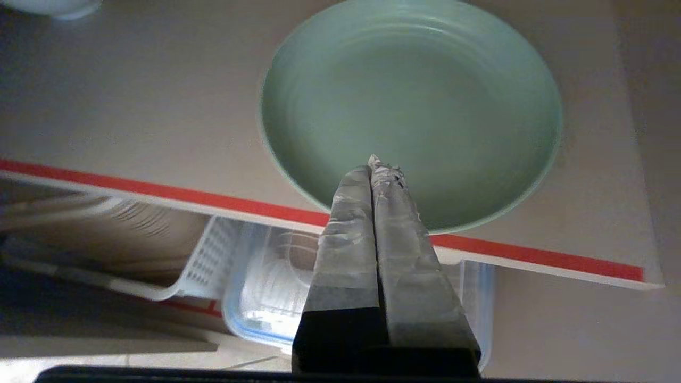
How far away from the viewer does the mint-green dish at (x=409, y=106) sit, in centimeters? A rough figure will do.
Along the camera's viewing axis, the mint-green dish at (x=409, y=106) is 27 cm out.
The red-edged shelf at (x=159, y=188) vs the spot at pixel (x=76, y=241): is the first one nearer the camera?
yes
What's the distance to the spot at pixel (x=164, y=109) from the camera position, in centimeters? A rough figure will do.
Measured from the camera, the spot at pixel (x=164, y=109) is 27 cm away.
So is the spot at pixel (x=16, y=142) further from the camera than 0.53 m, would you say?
no
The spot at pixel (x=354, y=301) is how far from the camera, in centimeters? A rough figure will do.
Seen from the camera, the spot at pixel (x=354, y=301) lies at a depth of 8 cm.
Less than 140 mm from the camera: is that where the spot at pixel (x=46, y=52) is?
no
